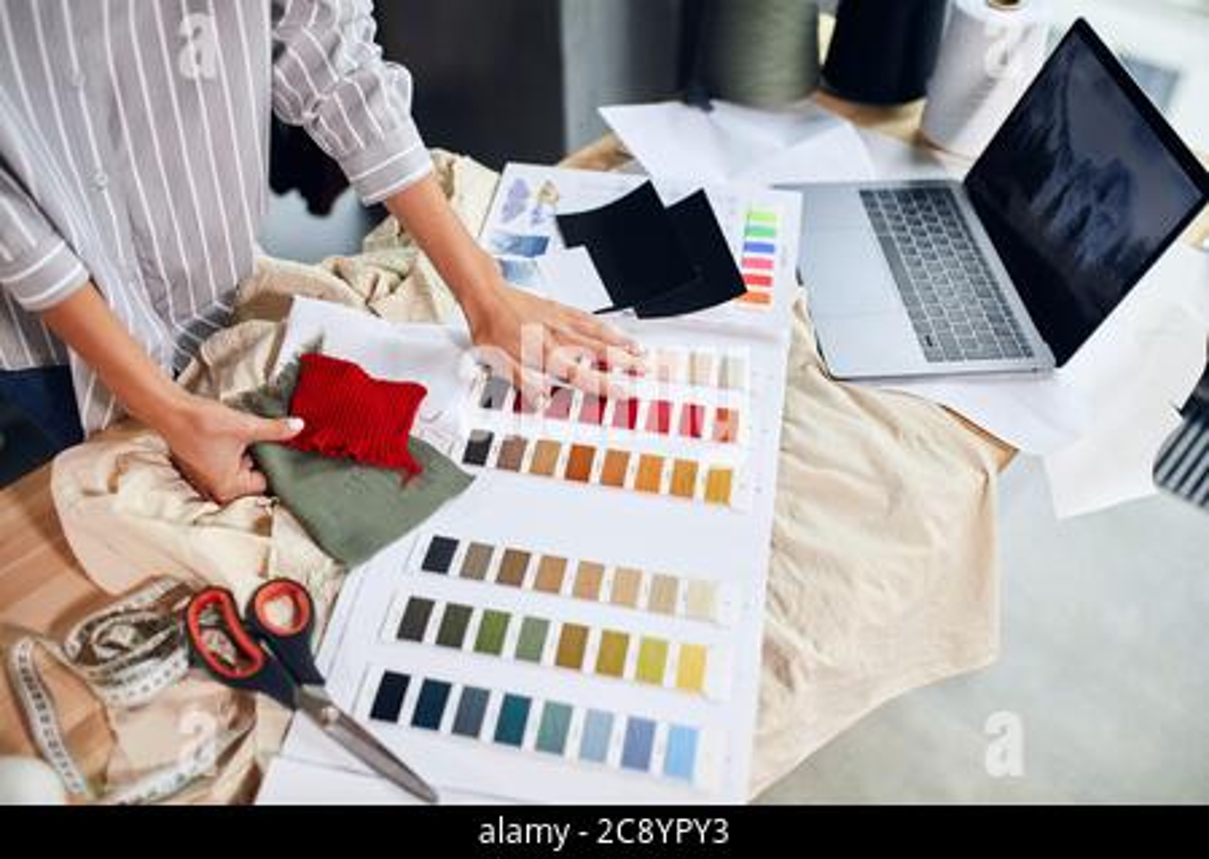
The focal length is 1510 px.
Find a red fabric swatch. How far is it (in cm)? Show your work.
Location: (355, 414)
Edges: (296, 385), (420, 465)
Size in the image = sqrt((420 - 296)**2 + (465 - 385)**2) = 148 px
Actual size ~ 11.3 cm
Distance = focal length * actual size / size in the image = 1510 * 11.3 / 148 = 115.3 cm
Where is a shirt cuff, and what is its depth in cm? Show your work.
Location: (388, 165)
Edges: (353, 186), (423, 143)
Size in the image = sqrt((423 - 353)**2 + (186 - 143)**2) = 82 px
Actual size ~ 6.8 cm
Distance = focal length * actual size / size in the image = 1510 * 6.8 / 82 = 125.2 cm
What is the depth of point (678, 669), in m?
1.050
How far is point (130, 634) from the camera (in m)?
1.054
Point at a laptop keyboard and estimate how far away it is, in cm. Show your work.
Location: (944, 277)
Edges: (890, 189), (992, 358)
Size in the image = sqrt((992 - 890)**2 + (358 - 189)**2) = 197 px
Actual size ~ 17.4 cm
Distance = focal length * actual size / size in the image = 1510 * 17.4 / 197 = 133.4 cm
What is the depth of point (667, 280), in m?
1.302
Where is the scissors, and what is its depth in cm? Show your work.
Location: (283, 667)
Edges: (202, 591), (436, 801)
Size in the image = sqrt((436 - 202)**2 + (801 - 591)**2) = 314 px
Actual size ~ 21.5 cm
Distance = focal length * actual size / size in the image = 1510 * 21.5 / 314 = 103.4 cm
